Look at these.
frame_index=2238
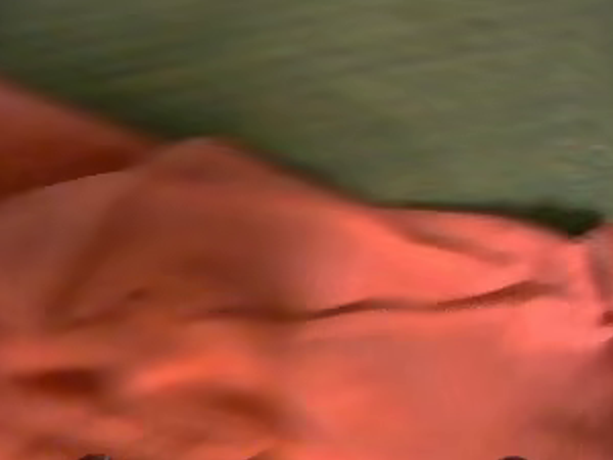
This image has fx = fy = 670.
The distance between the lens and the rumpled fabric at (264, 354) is 18 cm.
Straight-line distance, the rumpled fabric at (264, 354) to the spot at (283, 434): 2 cm.
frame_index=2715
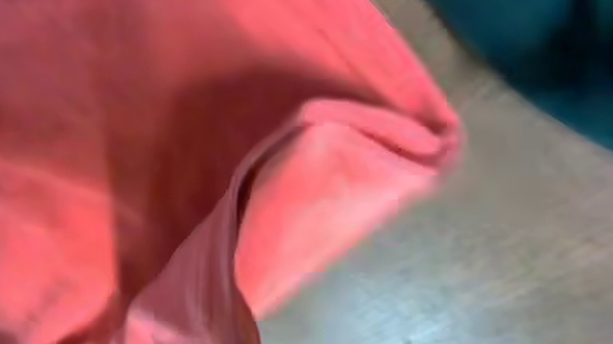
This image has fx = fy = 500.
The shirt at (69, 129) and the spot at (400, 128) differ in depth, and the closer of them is the spot at (400, 128).
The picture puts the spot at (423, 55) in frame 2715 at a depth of 13 cm.
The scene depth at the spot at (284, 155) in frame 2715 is 14 cm.
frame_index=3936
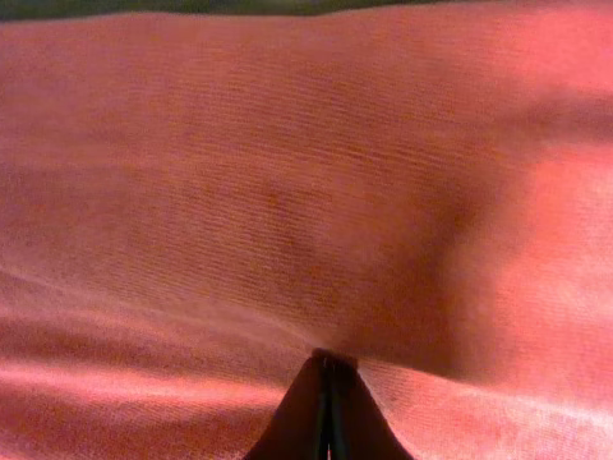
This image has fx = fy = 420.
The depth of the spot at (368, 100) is 9 cm.
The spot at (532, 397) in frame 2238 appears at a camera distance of 17 cm.
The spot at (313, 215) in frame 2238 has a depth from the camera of 18 cm.
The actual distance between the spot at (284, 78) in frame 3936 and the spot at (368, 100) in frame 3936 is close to 2 cm.
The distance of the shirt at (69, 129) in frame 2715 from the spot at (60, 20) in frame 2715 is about 4 cm.
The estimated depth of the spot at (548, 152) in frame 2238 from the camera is 17 cm.
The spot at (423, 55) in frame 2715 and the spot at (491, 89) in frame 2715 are 2 cm apart.
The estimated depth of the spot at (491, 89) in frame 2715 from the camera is 13 cm.
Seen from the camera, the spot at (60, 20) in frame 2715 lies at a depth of 15 cm.
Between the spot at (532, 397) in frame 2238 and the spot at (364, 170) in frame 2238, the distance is 7 cm.
